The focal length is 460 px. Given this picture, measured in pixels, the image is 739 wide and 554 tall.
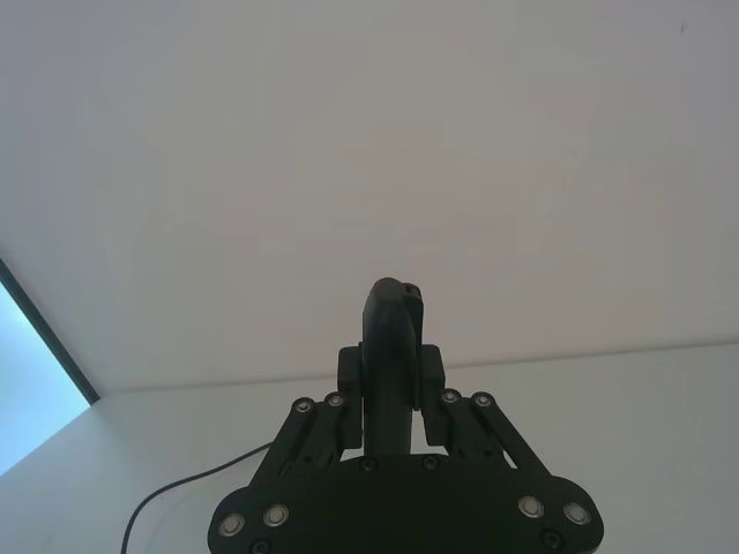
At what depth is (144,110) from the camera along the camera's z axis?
20.10 inches

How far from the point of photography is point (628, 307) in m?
0.47

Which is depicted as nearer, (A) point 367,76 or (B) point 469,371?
(A) point 367,76

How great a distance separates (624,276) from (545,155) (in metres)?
0.15

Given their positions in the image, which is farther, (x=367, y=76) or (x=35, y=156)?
(x=35, y=156)

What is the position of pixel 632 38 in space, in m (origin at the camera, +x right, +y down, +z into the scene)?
(0.213, -0.195, 0.367)

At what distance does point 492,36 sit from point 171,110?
34.7cm

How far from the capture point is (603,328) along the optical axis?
1.622 feet

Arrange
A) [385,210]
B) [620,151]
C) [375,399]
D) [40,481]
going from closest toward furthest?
[375,399] < [620,151] < [385,210] < [40,481]

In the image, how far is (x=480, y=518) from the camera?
0.323 feet

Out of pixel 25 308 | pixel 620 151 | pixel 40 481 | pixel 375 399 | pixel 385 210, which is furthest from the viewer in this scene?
pixel 25 308

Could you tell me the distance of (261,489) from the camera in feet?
0.35

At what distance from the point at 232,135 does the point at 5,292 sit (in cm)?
52.9

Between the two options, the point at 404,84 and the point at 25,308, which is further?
the point at 25,308

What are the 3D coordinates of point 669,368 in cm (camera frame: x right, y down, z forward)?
(28.8, 8.9, 43.6)

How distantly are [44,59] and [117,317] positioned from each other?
0.36 metres

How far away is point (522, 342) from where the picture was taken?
20.83 inches

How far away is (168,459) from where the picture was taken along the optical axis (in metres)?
0.55

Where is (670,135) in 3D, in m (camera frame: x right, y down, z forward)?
(0.260, -0.123, 0.391)

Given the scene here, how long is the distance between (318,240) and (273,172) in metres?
0.09

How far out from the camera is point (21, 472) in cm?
61.9

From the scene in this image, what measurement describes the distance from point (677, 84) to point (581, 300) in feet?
0.72

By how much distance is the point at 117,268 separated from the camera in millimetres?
644
